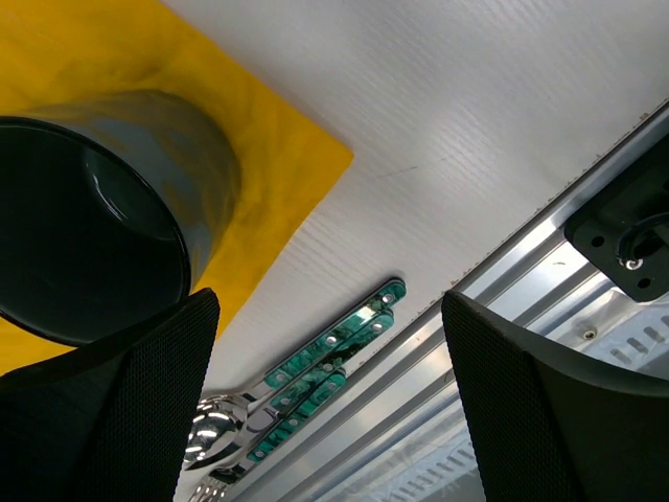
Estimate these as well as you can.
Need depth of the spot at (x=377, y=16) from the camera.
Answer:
About 0.173 meters.
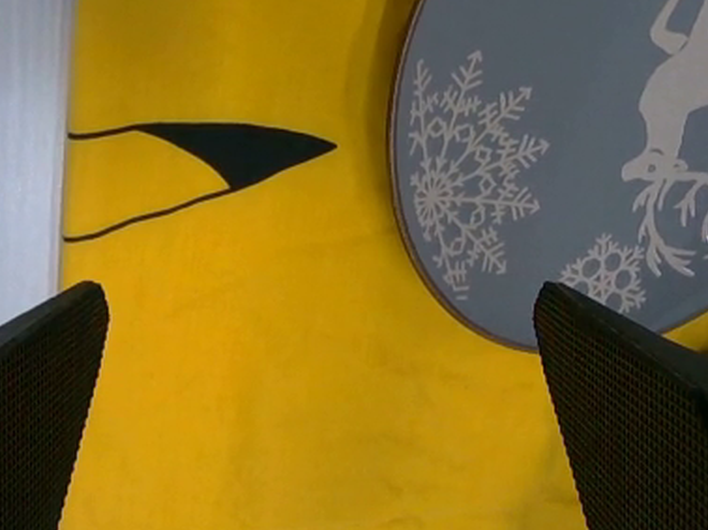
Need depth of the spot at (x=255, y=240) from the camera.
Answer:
About 0.242 meters.
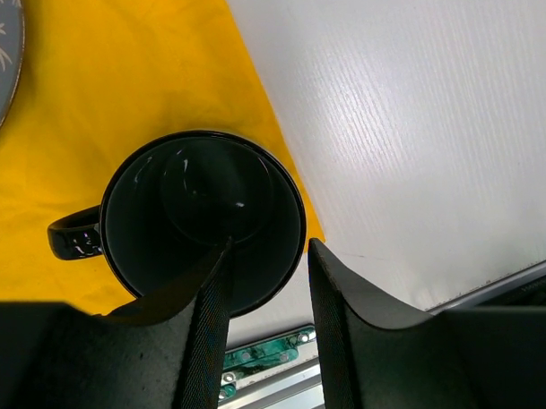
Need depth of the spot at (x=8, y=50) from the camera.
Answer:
About 0.193 meters.
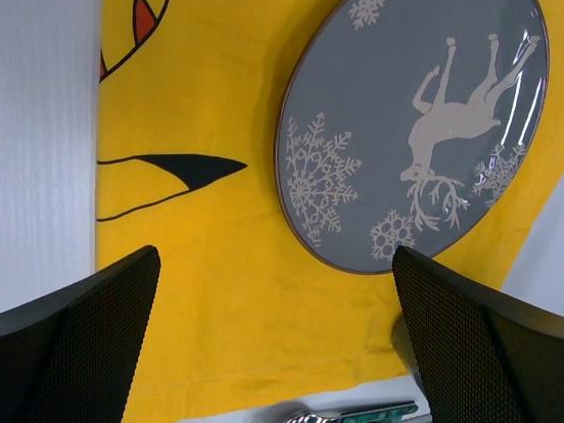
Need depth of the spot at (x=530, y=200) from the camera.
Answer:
About 0.364 meters.
